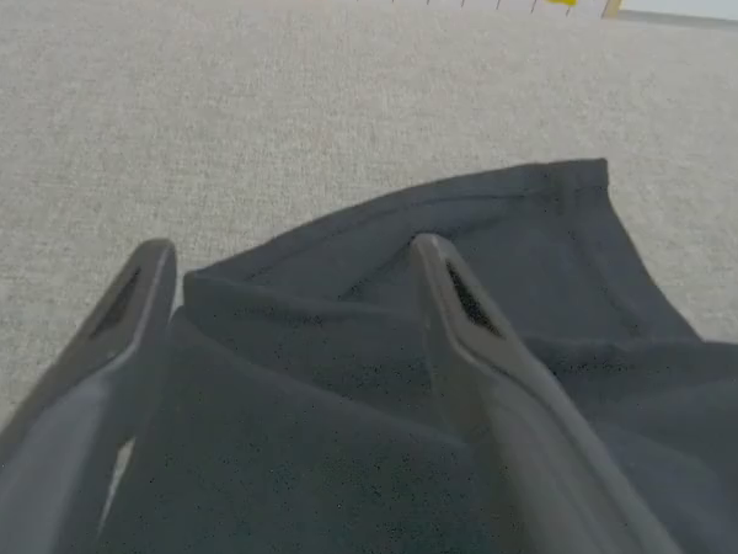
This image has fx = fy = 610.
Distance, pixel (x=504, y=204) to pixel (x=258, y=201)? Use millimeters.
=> 87 mm
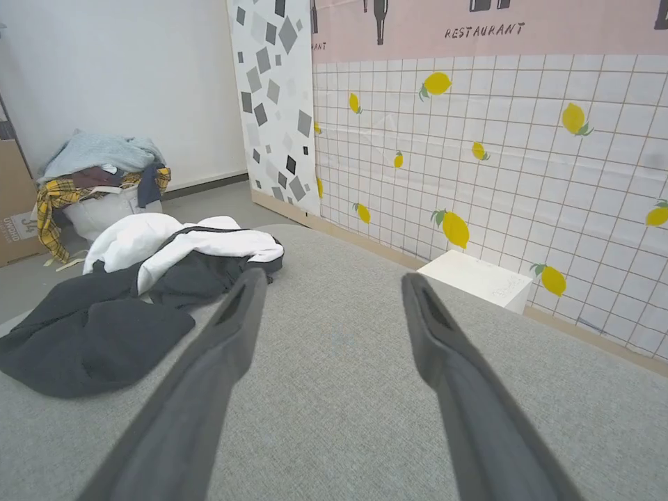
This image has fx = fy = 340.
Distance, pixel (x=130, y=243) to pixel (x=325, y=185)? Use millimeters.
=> 937 mm
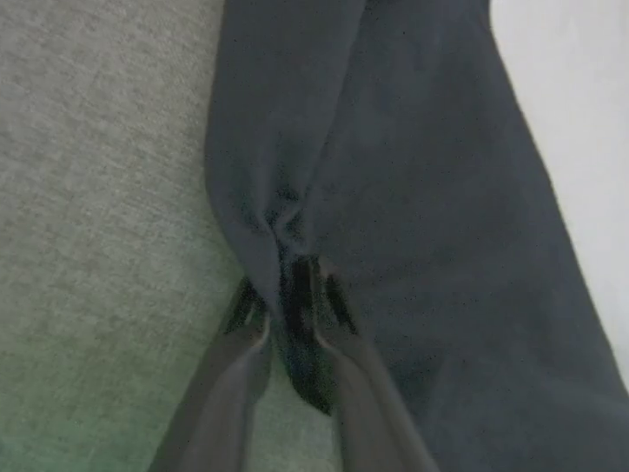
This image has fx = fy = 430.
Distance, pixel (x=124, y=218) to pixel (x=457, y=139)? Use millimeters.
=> 104 mm
